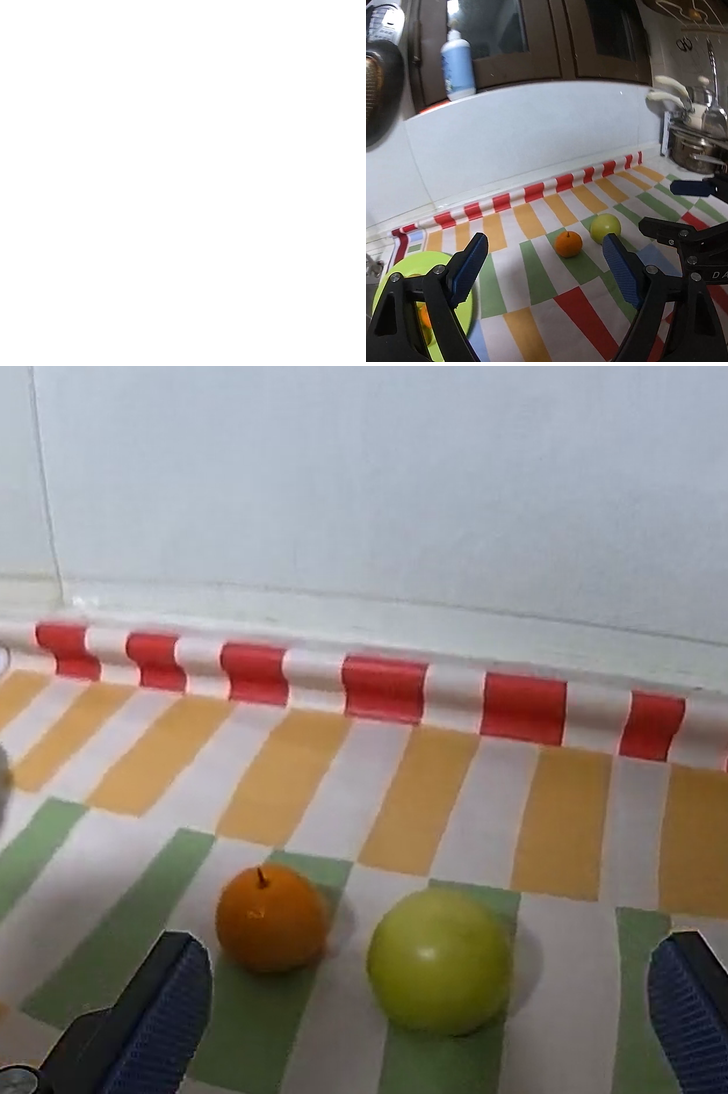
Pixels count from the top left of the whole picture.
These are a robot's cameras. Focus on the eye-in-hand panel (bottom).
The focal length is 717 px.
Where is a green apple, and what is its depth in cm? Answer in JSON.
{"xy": [441, 961], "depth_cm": 21.6}
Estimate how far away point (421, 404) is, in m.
0.317
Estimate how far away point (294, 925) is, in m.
0.238
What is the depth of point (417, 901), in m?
0.232
